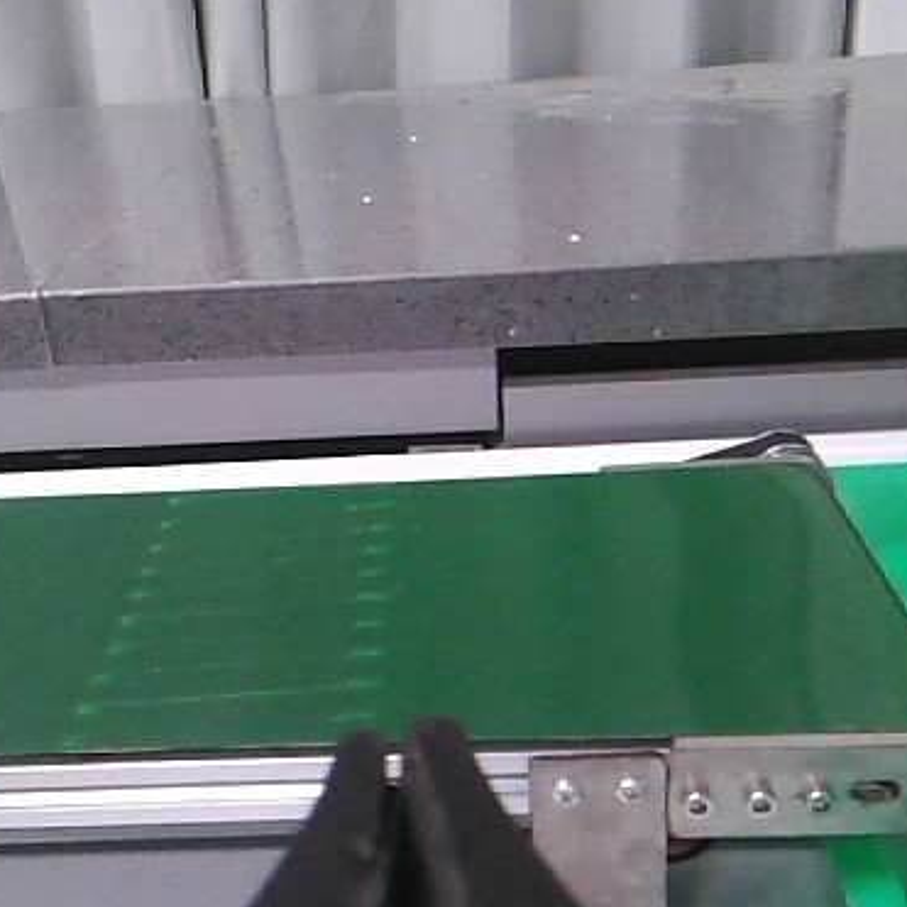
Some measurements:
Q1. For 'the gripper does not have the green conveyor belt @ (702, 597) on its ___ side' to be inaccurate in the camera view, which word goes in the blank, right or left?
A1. Right

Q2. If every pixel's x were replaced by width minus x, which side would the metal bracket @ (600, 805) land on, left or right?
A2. Left

